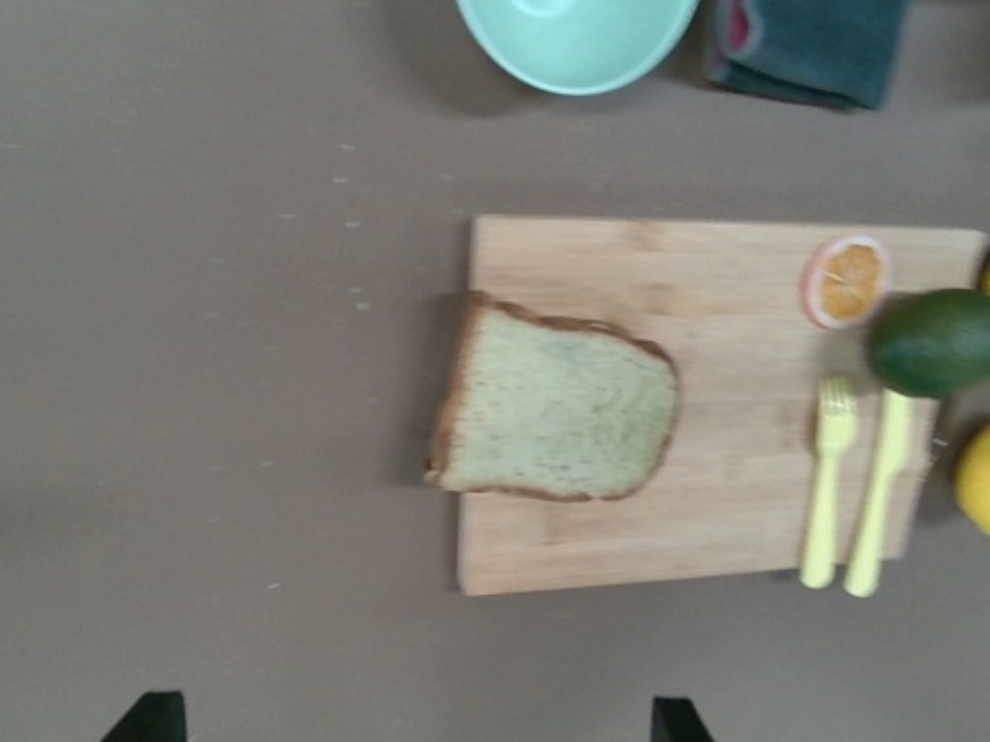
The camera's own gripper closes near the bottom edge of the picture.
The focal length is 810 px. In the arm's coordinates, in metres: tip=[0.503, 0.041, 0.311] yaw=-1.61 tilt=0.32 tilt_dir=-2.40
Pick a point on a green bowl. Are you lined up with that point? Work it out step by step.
Green bowl: at (579, 7)
Spot straight below the gripper: (327, 348)
Error right in the image ≈ 0.136 m
Error up in the image ≈ 0.175 m
Image right, in the arm's axes = (cos(yaw), sin(yaw)) = (cos(-1.61), sin(-1.61)) = (-0.039, -0.999)
Image up, in the arm's axes = (-sin(yaw), cos(yaw)) = (0.999, -0.039)
Move = error right × image right + error up × image up = 0.136 × (-0.039, -0.999) + 0.175 × (0.999, -0.039) = (0.170, -0.143) m
Goal = tip + move = (0.503, 0.041) + (0.170, -0.143) = (0.673, -0.102) m
Distance to move = √(0.170² + (-0.143)²) = 0.222 m
Lined up (within 0.02 m)? 0.222 ≥ 0.02, so no
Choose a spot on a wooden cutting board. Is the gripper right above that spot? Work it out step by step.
Wooden cutting board: at (708, 287)
Spot straight below the gripper: (327, 348)
Error right in the image ≈ 0.224 m
Error up in the image ≈ 0.027 m
Image right, in the arm's axes = (cos(yaw), sin(yaw)) = (cos(-1.61), sin(-1.61)) = (-0.039, -0.999)
Image up, in the arm's axes = (-sin(yaw), cos(yaw)) = (0.999, -0.039)
Move = error right × image right + error up × image up = 0.224 × (-0.039, -0.999) + 0.027 × (0.999, -0.039) = (0.018, -0.225) m
Goal = tip + move = (0.503, 0.041) + (0.018, -0.225) = (0.521, -0.184) m
Distance to move = √(0.018² + (-0.225)²) = 0.226 m
Lined up (within 0.02 m)? 0.226 ≥ 0.02, so no
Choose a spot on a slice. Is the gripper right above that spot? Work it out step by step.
Slice: at (560, 412)
Spot straight below the gripper: (327, 348)
Error right in the image ≈ 0.129 m
Error up in the image ≈ -0.038 m
Image right, in the arm's axes = (cos(yaw), sin(yaw)) = (cos(-1.61), sin(-1.61)) = (-0.039, -0.999)
Image up, in the arm's axes = (-sin(yaw), cos(yaw)) = (0.999, -0.039)
Move = error right × image right + error up × image up = 0.129 × (-0.039, -0.999) + (-0.038) × (0.999, -0.039) = (-0.043, -0.127) m
Goal = tip + move = (0.503, 0.041) + (-0.043, -0.127) = (0.460, -0.086) m
Distance to move = √((-0.043)² + (-0.127)²) = 0.134 m
Lined up (within 0.02 m)? 0.134 ≥ 0.02, so no
